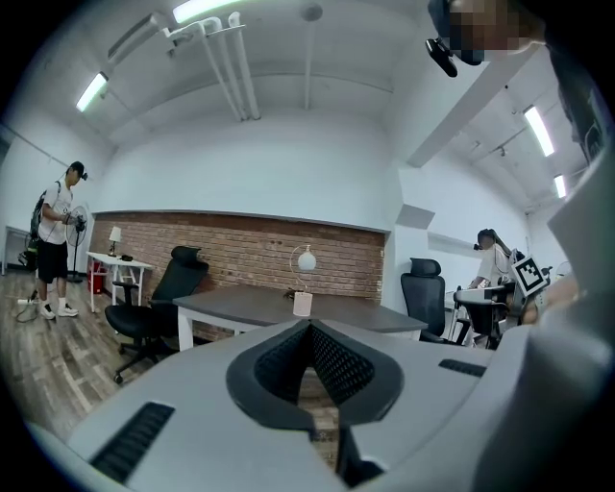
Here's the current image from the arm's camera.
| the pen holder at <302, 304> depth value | 66.2 cm. |
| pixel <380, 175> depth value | 143.1 cm. |
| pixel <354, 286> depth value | 136.1 cm. |
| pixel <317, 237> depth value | 142.7 cm. |
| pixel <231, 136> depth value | 145.0 cm. |
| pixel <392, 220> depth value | 131.1 cm. |
